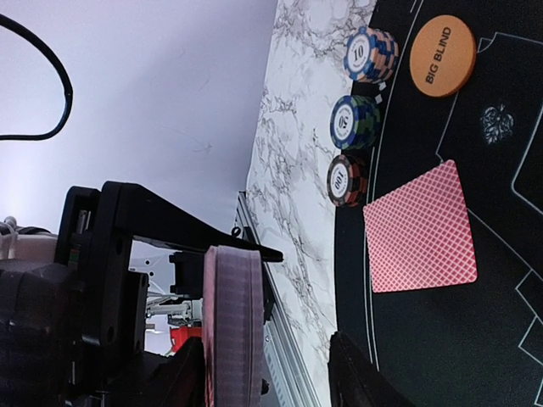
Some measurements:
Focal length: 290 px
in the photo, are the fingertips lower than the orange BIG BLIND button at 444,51 Yes.
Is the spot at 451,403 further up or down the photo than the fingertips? The spot at 451,403 is further down in the photo.
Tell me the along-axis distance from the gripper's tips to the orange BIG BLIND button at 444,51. The orange BIG BLIND button at 444,51 is 8.4 cm ahead.
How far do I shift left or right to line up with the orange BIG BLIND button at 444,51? 9.6 cm right.
